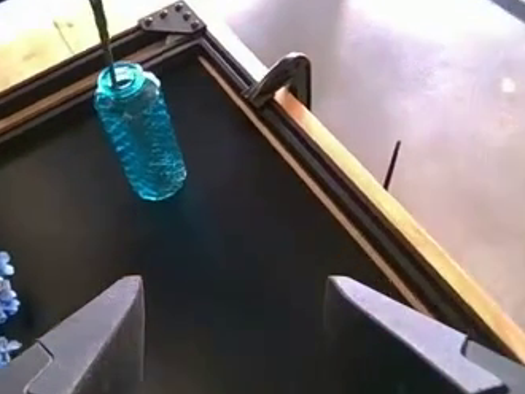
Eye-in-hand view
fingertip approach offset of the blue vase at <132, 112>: 0.311 metres
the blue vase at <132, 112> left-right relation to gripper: Left
